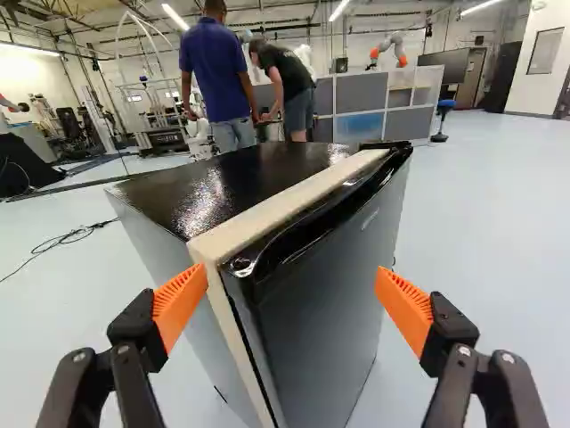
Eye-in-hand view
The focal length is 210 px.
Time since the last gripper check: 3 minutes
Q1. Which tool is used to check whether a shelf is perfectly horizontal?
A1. A spirit level

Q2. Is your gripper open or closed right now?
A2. Your gripper is open.

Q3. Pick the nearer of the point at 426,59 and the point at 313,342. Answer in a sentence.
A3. The point at 313,342 is in front.

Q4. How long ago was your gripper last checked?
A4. 3 minutes ago

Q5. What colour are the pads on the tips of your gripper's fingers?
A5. The pads are orange.

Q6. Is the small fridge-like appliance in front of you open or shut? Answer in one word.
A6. Shut

